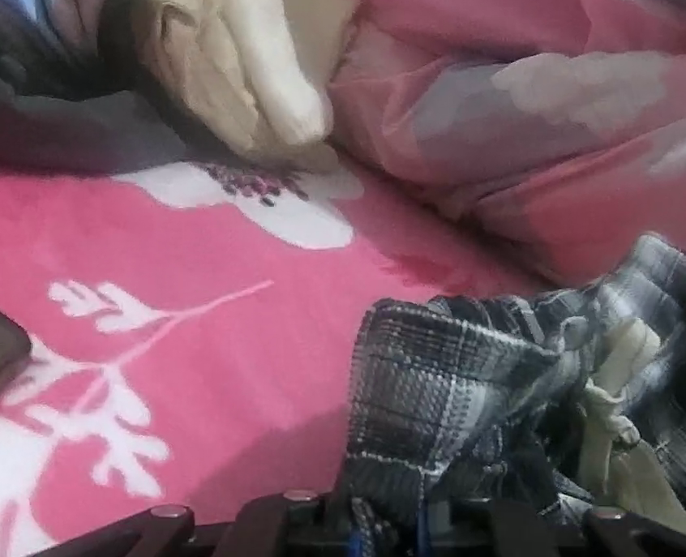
Tell me how far into the scene the point at x=251, y=145 sits, measured from the camera. Use cm. Just the number. -> 41.3
Report the depth value at the point at x=19, y=460. Use cm. Just the number. -> 14.0
Which is closer to where the photo was taken from, the point at x=32, y=459 or the point at x=387, y=260? -> point at x=32, y=459
